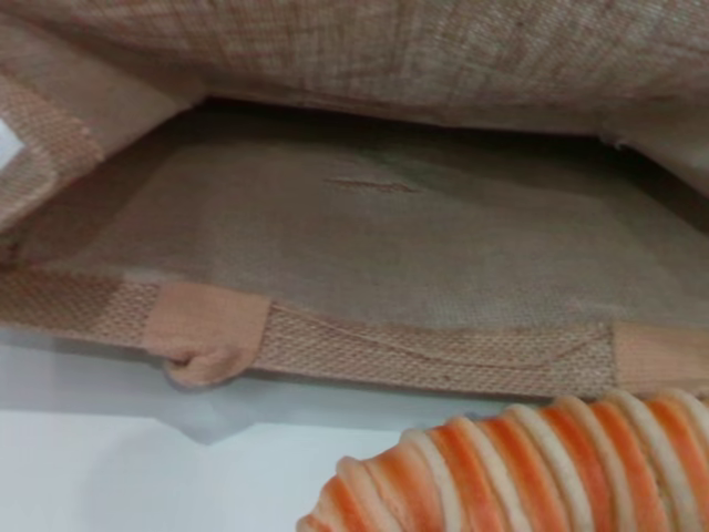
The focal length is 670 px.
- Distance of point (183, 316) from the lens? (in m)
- 0.221 m
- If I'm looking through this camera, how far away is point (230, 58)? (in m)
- 0.250 m
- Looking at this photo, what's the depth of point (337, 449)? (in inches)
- 8.1 in
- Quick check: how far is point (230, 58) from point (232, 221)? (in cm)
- 6.1 cm
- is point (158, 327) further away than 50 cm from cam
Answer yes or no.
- no
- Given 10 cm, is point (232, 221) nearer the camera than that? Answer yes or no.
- no
